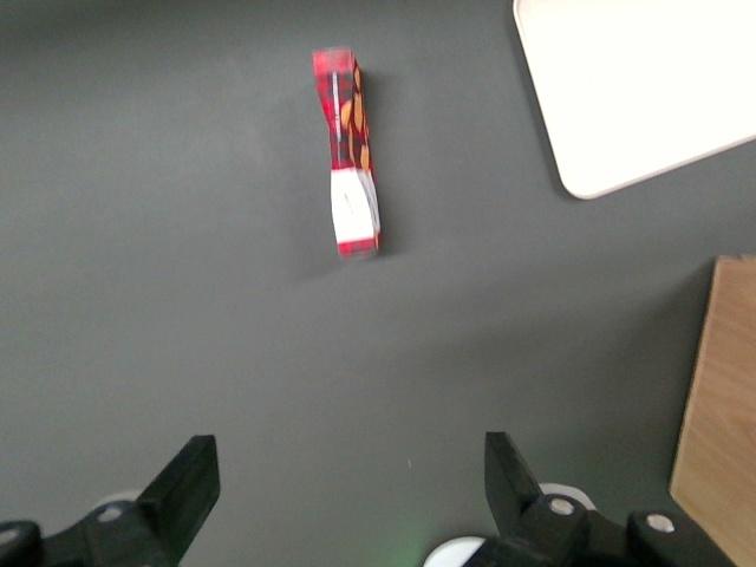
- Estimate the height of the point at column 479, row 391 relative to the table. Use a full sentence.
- Measured up from the table, the point at column 479, row 391 is at 0.0 centimeters.
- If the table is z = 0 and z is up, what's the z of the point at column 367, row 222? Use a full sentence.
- Measured up from the table, the point at column 367, row 222 is at 9.4 centimeters.
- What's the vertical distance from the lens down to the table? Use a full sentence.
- The camera is 59.5 centimeters above the table.
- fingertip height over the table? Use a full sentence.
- The tool tip's height over the table is 44.7 centimeters.
